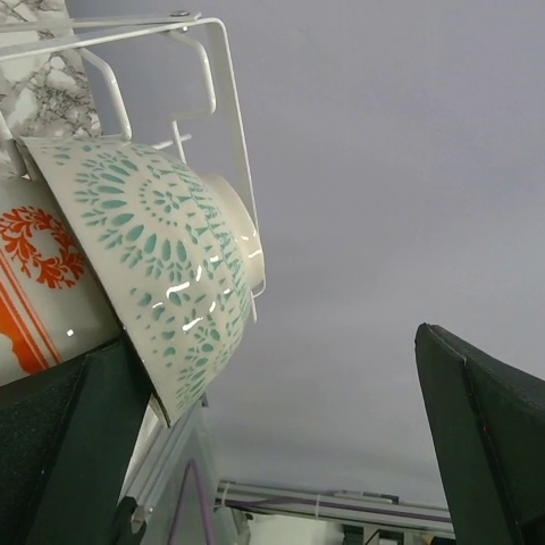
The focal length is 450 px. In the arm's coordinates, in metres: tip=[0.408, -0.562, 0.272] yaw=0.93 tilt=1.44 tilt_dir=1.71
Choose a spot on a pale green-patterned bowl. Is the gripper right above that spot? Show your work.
Pale green-patterned bowl: at (167, 235)
Going straight down, the gripper lands at: (235, 331)
Offset right in the image ~ -0.020 m
Offset up in the image ~ 0.032 m
Image right, in the arm's axes = (cos(yaw), sin(yaw)) = (cos(0.93), sin(0.93)) = (0.598, 0.802)
Image up, in the arm's axes = (-sin(yaw), cos(yaw)) = (-0.802, 0.598)
Move = offset right * image right + offset up * image up = -0.020 * (0.598, 0.802) + 0.032 * (-0.802, 0.598) = (-0.038, 0.003) m
Target = tip + move = (0.408, -0.562) + (-0.038, 0.003) = (0.370, -0.559) m
Length of the move = sqrt((-0.038)**2 + 0.003**2) = 0.038 m
Lined up (within 0.02 m)? 0.038 >= 0.02, so no
